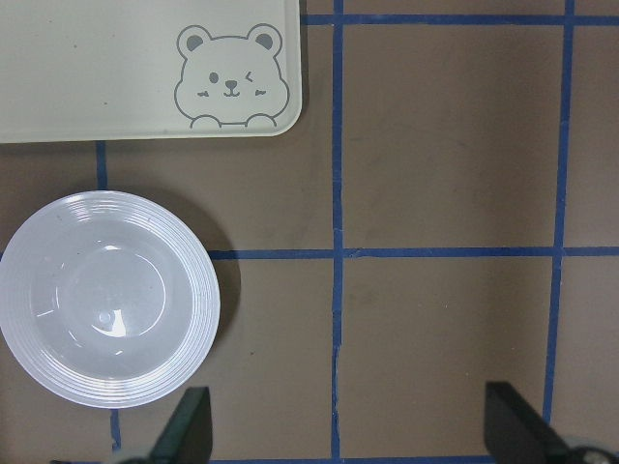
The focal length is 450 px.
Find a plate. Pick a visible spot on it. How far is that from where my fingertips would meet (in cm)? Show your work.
Where the fingertips would meet: at (344, 393), depth ~ 16.0 cm
Plate: at (106, 311), depth ~ 47.6 cm
Ahead = object depth - fingertip depth = 47.6 - 16.0 = 31.6 cm
Right of the fingertips ~ -22.8 cm
Down from the fingertips ~ 2.7 cm
Straight-line distance = sqrt(ahead**2 + right**2 + down**2) = sqrt(31.6**2 + (-22.8)**2 + 2.7**2) = 39.1 cm
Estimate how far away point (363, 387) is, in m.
0.500
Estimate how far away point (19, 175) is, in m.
0.463
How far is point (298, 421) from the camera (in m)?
0.504
